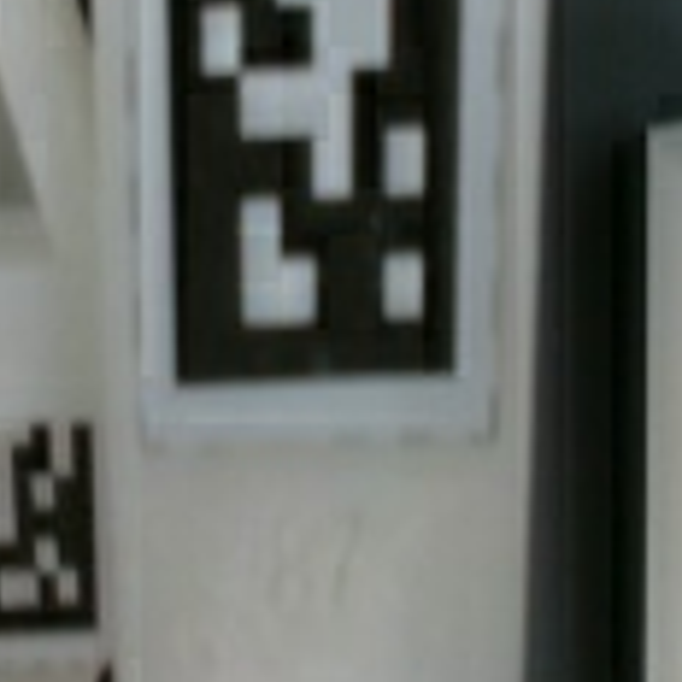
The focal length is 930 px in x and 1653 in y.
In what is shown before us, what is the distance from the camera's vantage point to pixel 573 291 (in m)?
0.222

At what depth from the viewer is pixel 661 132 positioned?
0.214 meters

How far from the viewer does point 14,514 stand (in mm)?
116

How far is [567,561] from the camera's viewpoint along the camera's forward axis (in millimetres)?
235

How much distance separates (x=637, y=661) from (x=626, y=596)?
11mm

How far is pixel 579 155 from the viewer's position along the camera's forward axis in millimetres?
216

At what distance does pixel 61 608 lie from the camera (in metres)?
0.119

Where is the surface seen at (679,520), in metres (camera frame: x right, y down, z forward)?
(0.073, 0.022, 0.214)

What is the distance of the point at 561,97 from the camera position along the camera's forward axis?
21.3 cm

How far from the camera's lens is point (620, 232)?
0.220m

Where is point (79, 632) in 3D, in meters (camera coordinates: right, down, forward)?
(-0.034, 0.021, 0.120)

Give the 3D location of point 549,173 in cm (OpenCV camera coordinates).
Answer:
(4.7, -2.2, 21.6)

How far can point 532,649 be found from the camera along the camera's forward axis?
0.238 metres

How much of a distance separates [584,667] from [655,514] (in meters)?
0.029
